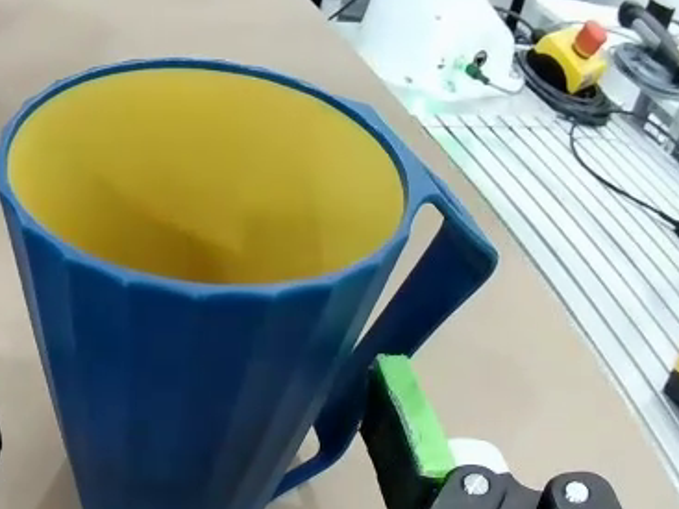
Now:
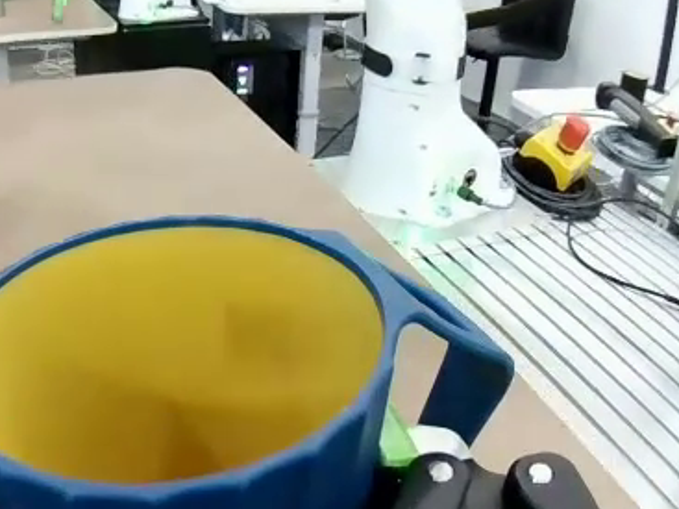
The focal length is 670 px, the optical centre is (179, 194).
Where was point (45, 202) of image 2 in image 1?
[46, 8]
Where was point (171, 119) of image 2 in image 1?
out of view
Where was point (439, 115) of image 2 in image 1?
out of view
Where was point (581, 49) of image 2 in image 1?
out of view
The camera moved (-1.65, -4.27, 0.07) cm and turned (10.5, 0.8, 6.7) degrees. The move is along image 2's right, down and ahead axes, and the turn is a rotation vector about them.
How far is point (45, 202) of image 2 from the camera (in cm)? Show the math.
Same point in image 1: (46, 8)
Lens distortion: too large to triangulate
Depth ≈ 49.4 cm
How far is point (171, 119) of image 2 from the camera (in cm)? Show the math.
Same point in image 1: out of view, so can't triangulate
Depth ≈ 65.5 cm
